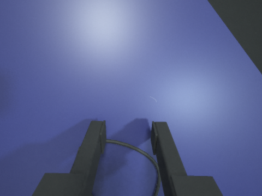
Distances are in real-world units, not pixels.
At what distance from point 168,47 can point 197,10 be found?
46 mm

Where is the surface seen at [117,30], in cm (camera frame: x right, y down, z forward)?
(-1.2, -6.0, 14.0)

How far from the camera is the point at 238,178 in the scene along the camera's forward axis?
0.159m

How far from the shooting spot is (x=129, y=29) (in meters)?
0.141

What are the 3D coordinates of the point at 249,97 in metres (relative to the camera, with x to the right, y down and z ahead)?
(0.117, -0.001, 0.160)

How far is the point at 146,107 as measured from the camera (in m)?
0.144

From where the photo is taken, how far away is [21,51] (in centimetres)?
12.8

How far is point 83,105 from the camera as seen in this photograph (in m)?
0.136

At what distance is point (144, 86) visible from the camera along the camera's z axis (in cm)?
14.4

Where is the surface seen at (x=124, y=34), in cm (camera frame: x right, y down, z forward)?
(-0.6, -5.7, 14.1)

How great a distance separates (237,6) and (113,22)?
123.5 cm

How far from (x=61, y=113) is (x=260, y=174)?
7.98 inches

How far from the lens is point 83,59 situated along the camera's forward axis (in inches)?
5.34

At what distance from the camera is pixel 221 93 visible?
156 millimetres

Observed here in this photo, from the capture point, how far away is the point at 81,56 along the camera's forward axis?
0.135 metres

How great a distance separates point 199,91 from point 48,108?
13.7cm
